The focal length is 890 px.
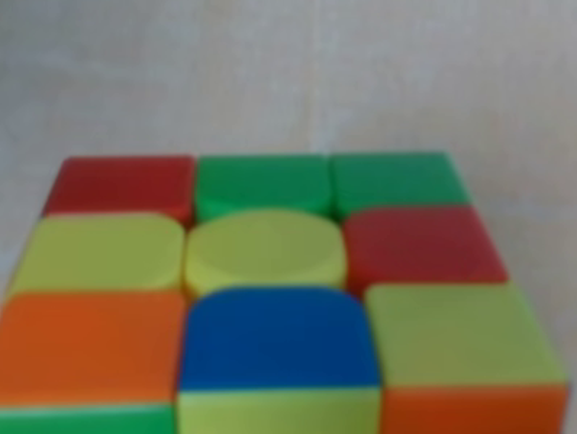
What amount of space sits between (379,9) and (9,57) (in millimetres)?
183

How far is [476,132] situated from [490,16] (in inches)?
2.48

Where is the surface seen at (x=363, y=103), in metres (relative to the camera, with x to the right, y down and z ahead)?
(0.037, -0.056, 0.447)

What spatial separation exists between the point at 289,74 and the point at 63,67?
0.358 ft

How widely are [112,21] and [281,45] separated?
8.4cm

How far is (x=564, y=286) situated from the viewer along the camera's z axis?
16.09 inches

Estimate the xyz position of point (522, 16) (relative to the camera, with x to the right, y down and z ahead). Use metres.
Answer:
(0.119, -0.102, 0.455)

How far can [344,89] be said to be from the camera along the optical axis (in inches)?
17.68

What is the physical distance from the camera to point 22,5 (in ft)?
1.513

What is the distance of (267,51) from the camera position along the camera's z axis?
455 mm

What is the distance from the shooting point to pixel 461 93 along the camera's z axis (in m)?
0.445

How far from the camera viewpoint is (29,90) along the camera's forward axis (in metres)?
0.446

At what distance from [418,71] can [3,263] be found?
0.713 ft

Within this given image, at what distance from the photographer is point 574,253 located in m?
0.415

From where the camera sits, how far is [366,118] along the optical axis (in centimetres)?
44.4

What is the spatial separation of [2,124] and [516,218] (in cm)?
24.8

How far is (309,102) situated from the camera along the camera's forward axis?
17.59 inches

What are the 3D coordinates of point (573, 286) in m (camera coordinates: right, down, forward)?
(0.134, 0.032, 0.409)
